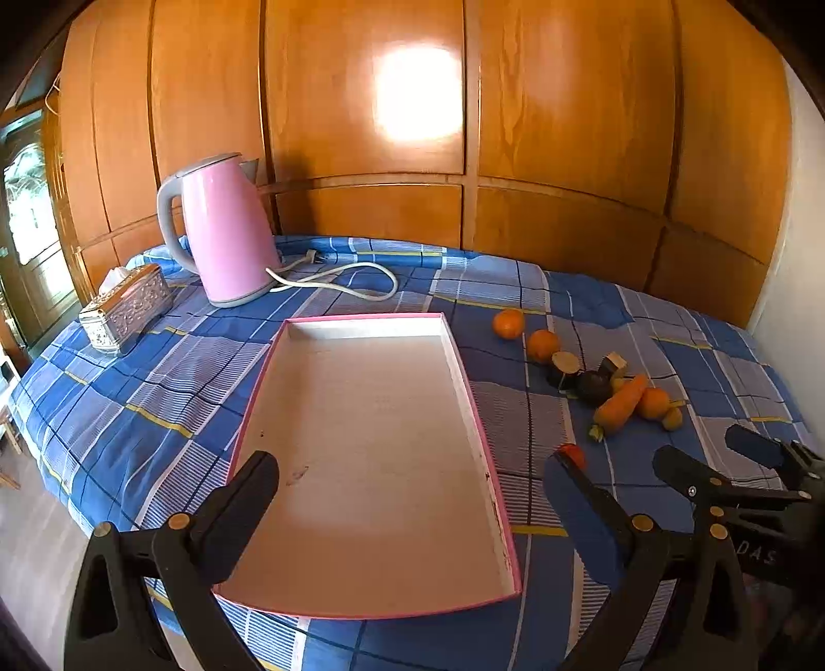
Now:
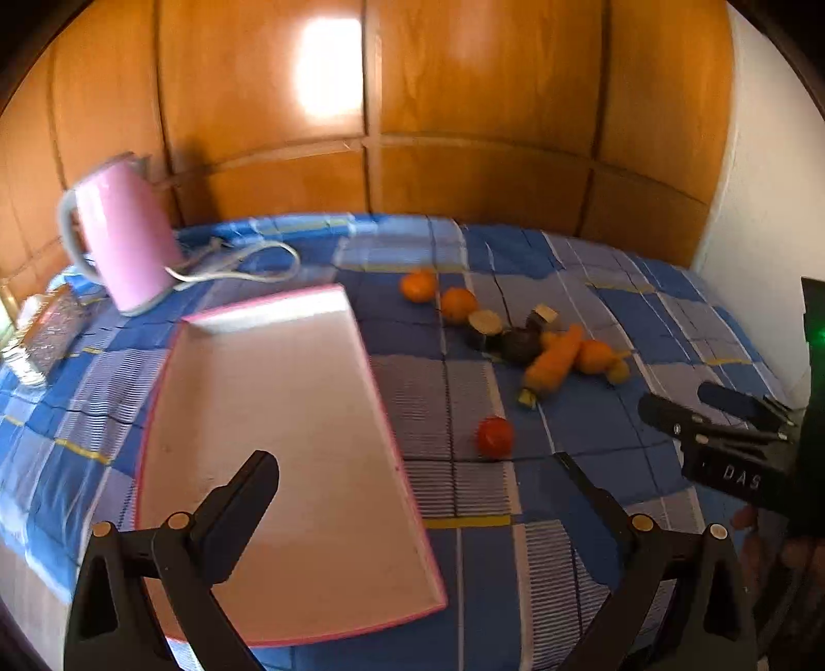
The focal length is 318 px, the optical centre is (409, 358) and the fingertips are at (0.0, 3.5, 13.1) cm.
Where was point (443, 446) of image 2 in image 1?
[523, 464]
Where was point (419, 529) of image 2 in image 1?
[504, 531]
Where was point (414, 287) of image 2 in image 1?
[505, 324]
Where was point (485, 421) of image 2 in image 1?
[560, 448]
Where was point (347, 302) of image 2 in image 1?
[448, 330]
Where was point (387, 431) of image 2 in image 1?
[480, 446]
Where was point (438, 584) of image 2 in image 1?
[516, 573]
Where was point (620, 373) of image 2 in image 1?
[674, 420]
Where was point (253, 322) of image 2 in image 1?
[356, 334]
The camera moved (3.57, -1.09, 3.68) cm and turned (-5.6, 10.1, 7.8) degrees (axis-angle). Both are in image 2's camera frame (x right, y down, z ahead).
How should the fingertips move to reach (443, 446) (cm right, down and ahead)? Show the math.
Same point in image 1: (523, 464)
Lens distortion: too large to triangulate
Depth by eye: about 22.6 cm
Right of the camera: about 2.5 cm
Down from the camera: about 6.4 cm
Offset = (right, down, depth) - fingertips = (2.5, 6.4, 22.6) - (0.0, 3.5, 13.1) = (2.5, 2.9, 9.5) cm
Between the fingers? no
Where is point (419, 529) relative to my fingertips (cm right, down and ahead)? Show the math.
Same point in image 1: (504, 531)
Lens distortion: too large to triangulate
Depth by eye: about 15.3 cm
Right of the camera: about 0.5 cm
Down from the camera: about 9.2 cm
Offset = (right, down, depth) - fingertips = (0.5, 9.2, 15.3) - (0.0, 3.5, 13.1) = (0.5, 5.7, 2.2) cm
Between the fingers? no
